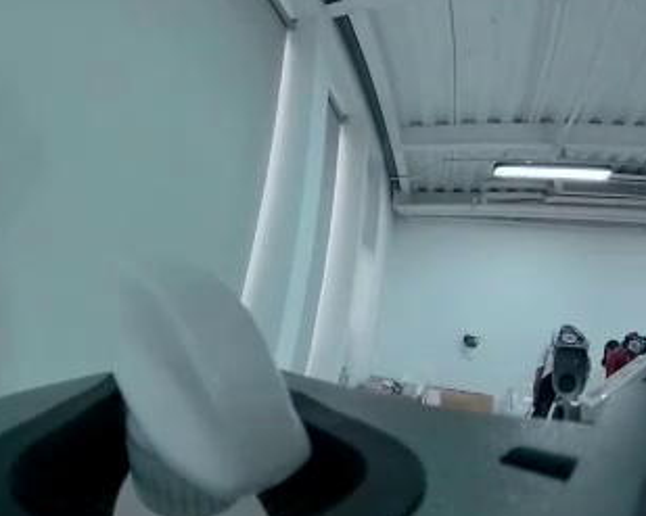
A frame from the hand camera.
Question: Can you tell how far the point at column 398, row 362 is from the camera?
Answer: Looks like 12.8 ft.

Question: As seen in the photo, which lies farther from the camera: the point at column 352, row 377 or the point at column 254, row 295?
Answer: The more distant is the point at column 352, row 377.

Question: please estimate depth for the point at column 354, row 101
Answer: The camera is 7.0 ft from the point at column 354, row 101.

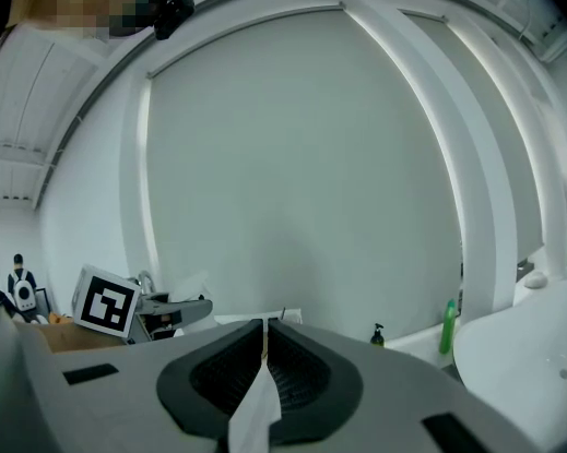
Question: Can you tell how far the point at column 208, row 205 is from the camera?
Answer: Looks like 2.3 ft.

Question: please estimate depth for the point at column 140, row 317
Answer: The camera is 0.5 ft from the point at column 140, row 317.

